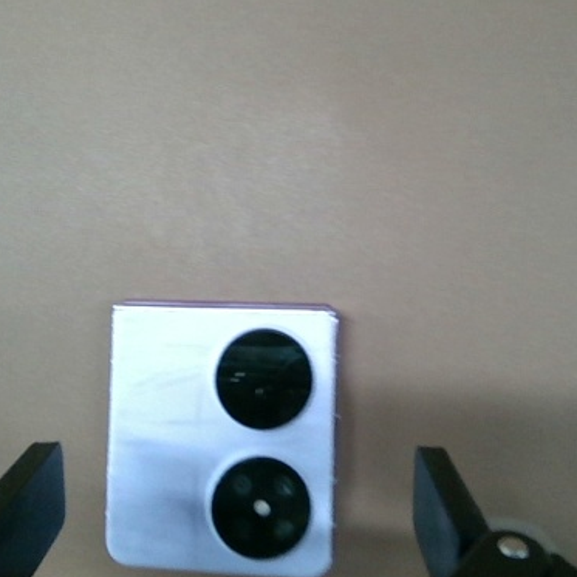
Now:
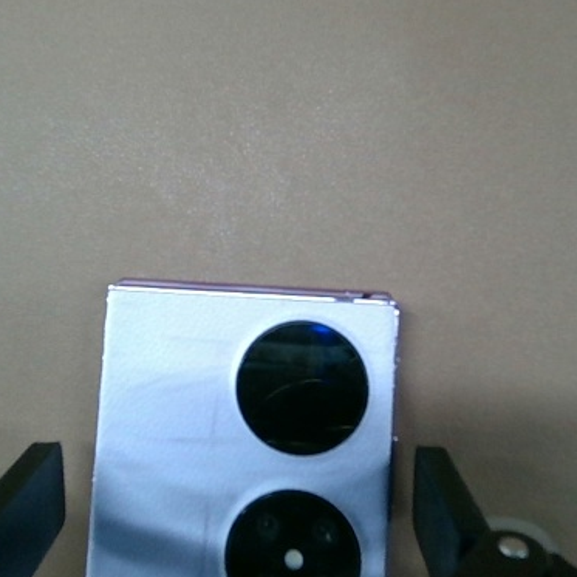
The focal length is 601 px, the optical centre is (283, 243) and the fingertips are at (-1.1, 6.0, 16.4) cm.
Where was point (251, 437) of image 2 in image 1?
[227, 418]
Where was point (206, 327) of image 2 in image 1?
[191, 335]
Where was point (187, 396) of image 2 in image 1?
[178, 389]
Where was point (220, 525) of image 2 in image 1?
[206, 484]
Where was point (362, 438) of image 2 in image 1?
[311, 416]
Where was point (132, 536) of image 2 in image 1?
[140, 495]
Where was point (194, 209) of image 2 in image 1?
[178, 242]
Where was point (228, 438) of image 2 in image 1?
[210, 419]
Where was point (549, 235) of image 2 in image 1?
[457, 252]
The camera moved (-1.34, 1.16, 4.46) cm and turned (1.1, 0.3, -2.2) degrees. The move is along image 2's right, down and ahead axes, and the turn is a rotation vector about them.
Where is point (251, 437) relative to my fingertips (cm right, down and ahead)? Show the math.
Same point in image 1: (227, 418)
Lens distortion: small
Corrected for the turn = (227, 418) rotated by (-1.1, -0.3, 2.2) degrees = (217, 428)
Parallax in x = 217 − 251 = -34 px
Pixels from centre = 217 − 283 = -66 px
Depth = (focal length × move right − pixels from centre × move ahead) / parallax = (601 × (-1.34) − (-66) × 4.46) / (-34) = (-805.34 − (-294.36)) / (-34) = -510.98 / (-34) = 15.0 cm
Right of the camera = (x − centre x) × depth / focal length = (251 − 283) × 15.0 / 601 = -0.8 cm
Down from the camera = (y − centre y) × depth / focal length = (437 − 243) × 15.0 / 601 = 4.8 cm
Offset = (right, down, depth) − fingertips = (-0.8, 4.8, 15.0) − (-1.1, 6.0, 16.4) = (0.3, -1.2, -1.4) cm
Between the fingers? maybe
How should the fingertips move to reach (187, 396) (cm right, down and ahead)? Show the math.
Same point in image 1: (178, 389)
Lens distortion: small
Corrected for the turn = (178, 389) rotated by (-1.1, -0.3, 2.2) degrees = (168, 397)
Parallax in x = 168 − 187 = -19 px
Pixels from centre = 168 − 283 = -115 px
Depth = (focal length × move right − pixels from centre × move ahead) / parallax = (601 × (-1.34) − (-115) × 4.46) / (-19) = (-805.34 − (-512.9)) / (-19) = -292.44 / (-19) = 15.4 cm
Right of the camera = (x − centre x) × depth / focal length = (187 − 283) × 15.4 / 601 = -2.5 cm
Down from the camera = (y − centre y) × depth / focal length = (396 − 243) × 15.4 / 601 = 3.9 cm
Offset = (right, down, depth) − fingertips = (-2.5, 3.9, 15.4) − (-1.1, 6.0, 16.4) = (-1.4, -2.1, -1.0) cm
Between the fingers? no
